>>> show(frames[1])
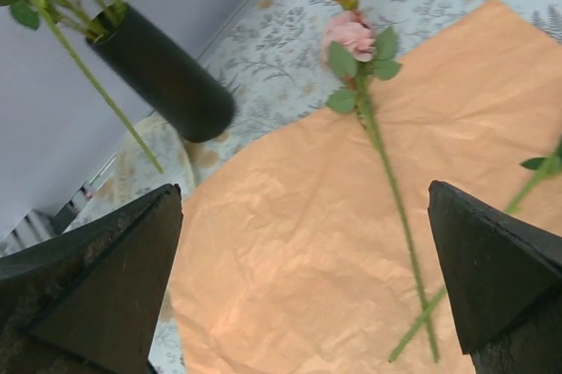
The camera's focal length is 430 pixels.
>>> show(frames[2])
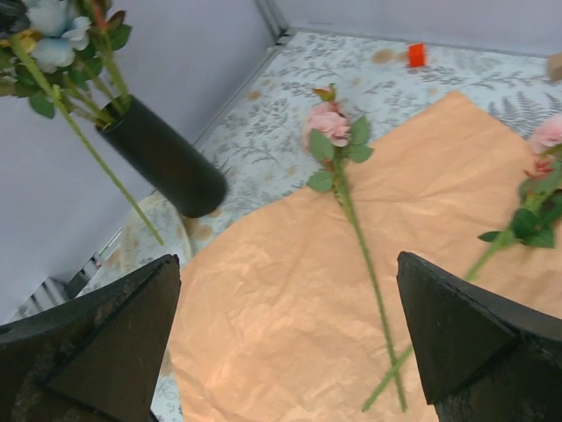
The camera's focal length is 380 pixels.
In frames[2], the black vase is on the left.
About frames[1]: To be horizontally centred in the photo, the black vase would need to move right.
